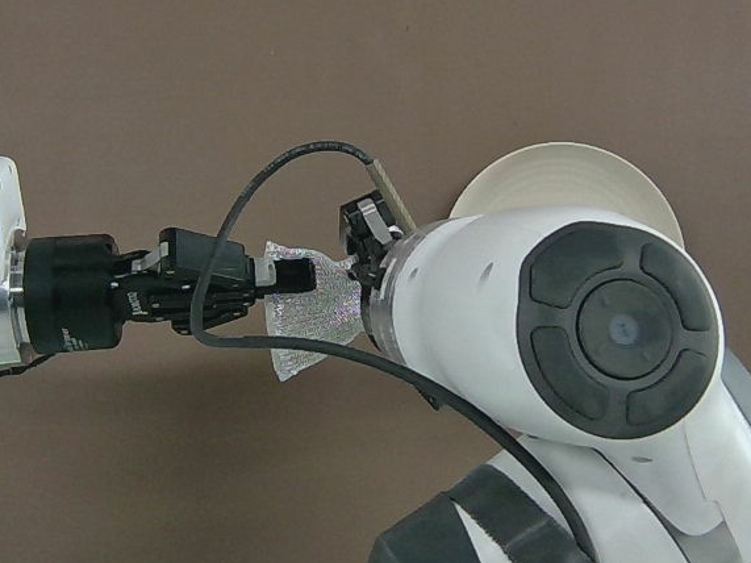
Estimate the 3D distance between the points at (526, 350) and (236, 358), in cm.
59.7
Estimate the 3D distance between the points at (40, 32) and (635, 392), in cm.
76.8
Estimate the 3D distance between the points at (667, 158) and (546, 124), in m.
0.12
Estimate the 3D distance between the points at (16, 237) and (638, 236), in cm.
41.6
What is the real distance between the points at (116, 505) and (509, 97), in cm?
53.3
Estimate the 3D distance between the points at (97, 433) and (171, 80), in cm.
34.2
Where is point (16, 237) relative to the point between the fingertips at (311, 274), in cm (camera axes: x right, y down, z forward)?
-18.1, -2.5, -4.2
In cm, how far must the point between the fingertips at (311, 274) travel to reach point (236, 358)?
27.1
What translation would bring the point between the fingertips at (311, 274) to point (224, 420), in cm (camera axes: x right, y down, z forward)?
-10.3, 14.9, 23.4
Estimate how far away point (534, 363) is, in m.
0.28
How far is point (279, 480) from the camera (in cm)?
83.8
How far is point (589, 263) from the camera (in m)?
0.29
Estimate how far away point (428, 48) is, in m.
0.88
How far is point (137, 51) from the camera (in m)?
0.88
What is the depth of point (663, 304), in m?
0.29
